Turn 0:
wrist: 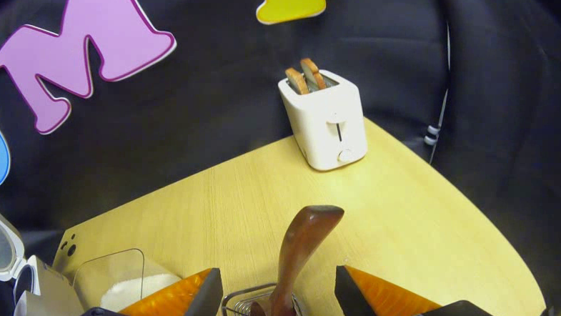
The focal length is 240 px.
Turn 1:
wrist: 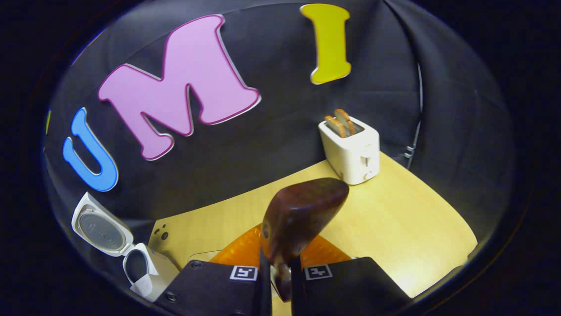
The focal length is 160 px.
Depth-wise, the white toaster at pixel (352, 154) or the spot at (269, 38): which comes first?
The spot at (269, 38)
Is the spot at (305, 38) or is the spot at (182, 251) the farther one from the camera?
The spot at (182, 251)
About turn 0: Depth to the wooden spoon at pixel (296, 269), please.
141 millimeters
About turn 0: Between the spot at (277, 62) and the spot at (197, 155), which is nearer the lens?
The spot at (277, 62)
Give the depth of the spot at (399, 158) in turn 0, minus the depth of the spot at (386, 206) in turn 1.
76 millimeters
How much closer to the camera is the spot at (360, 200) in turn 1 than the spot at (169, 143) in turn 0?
83 millimeters
